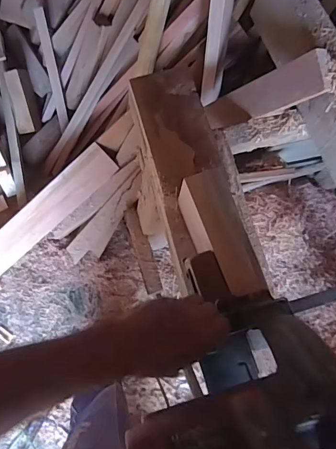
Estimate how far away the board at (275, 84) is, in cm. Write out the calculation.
Opposite edges: (209, 125), (328, 65)
Actual size ≈ 26.9 cm
Size in pixels = √((328 - 209)² + (125 - 65)²) = 133 px
Focal length ≈ 390 px
Distance = focal length × actual size / size in pixels = 390 × 26.9 / 133 = 78.9 cm
